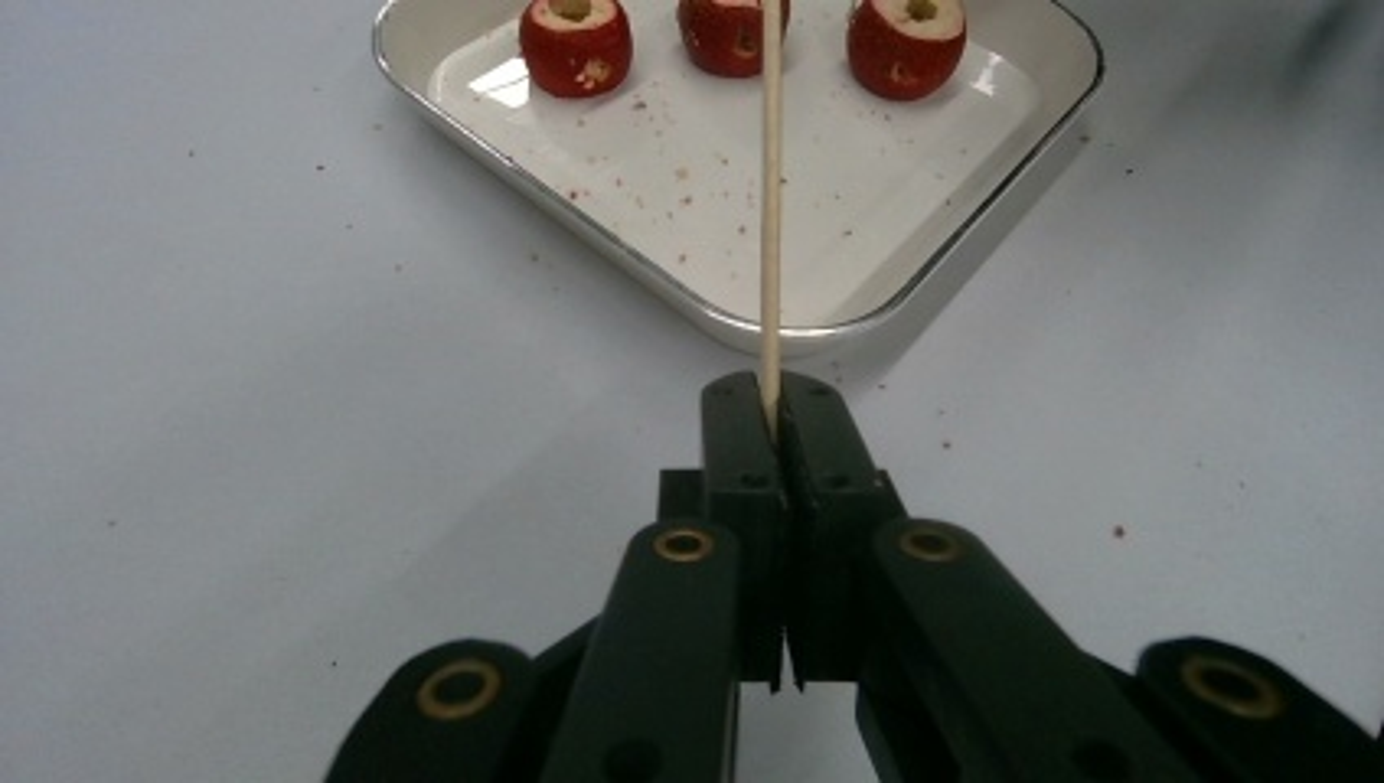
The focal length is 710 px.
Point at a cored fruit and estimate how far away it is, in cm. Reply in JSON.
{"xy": [572, 73], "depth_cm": 17.9}
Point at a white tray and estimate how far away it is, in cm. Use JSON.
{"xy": [631, 158], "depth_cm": 17.8}
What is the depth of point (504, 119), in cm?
18.3
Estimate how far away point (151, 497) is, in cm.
13.1
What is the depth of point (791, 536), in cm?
7.9
